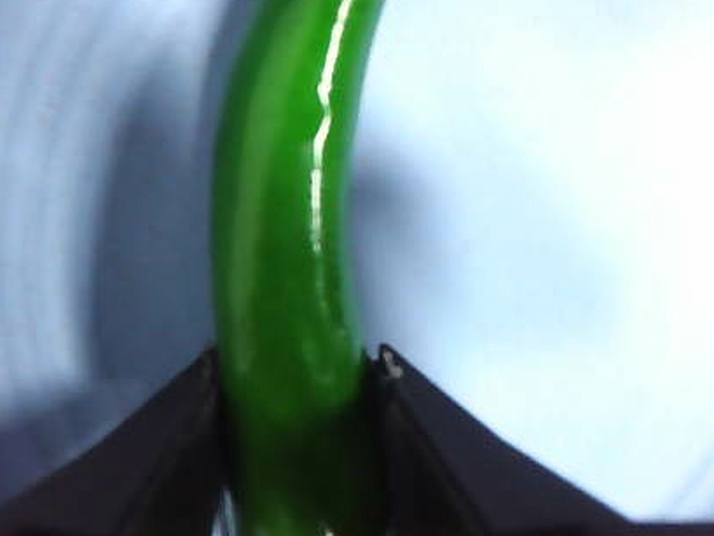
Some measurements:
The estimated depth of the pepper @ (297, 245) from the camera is 12.7 cm.
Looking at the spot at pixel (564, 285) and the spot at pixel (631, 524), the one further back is the spot at pixel (564, 285).
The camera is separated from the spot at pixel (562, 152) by 20.0 cm.
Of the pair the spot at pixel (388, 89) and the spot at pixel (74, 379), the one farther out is the spot at pixel (388, 89).
